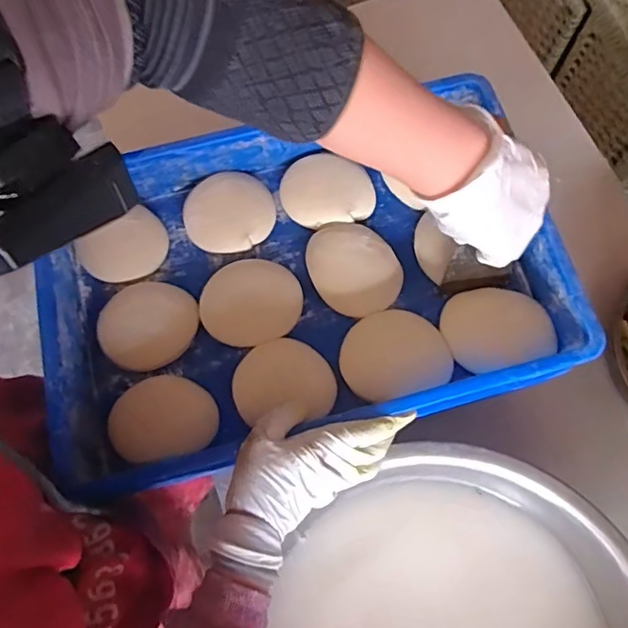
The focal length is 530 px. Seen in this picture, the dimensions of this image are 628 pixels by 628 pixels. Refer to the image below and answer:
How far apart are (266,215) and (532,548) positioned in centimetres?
42.7

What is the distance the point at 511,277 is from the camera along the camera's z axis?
512mm

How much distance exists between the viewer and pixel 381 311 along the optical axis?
1.698 ft

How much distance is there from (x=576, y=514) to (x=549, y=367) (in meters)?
0.135

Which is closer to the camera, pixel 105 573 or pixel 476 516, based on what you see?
pixel 105 573

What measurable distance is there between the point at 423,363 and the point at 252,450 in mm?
187

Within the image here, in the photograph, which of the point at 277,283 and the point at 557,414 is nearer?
the point at 277,283

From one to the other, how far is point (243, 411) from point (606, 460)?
416 mm

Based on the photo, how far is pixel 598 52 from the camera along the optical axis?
100.2 cm

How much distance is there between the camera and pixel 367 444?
420 millimetres

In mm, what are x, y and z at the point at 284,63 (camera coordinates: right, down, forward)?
(-14, -118, 249)

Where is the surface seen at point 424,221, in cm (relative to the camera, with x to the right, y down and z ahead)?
(11.4, -9.5, 54.7)

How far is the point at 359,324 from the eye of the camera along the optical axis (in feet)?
1.700

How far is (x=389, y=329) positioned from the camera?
0.511 meters

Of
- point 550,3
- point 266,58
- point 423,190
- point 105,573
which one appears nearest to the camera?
point 266,58

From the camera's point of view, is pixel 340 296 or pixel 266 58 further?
pixel 340 296

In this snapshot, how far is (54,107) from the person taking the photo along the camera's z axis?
0.205 m

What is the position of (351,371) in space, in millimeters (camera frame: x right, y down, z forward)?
(36, 55, 504)

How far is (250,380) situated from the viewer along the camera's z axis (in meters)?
0.504

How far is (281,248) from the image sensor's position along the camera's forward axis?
550mm

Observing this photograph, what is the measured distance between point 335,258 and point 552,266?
19.8 centimetres

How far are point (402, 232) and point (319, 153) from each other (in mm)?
122

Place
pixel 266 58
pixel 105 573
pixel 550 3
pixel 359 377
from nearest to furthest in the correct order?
pixel 266 58 < pixel 105 573 < pixel 359 377 < pixel 550 3
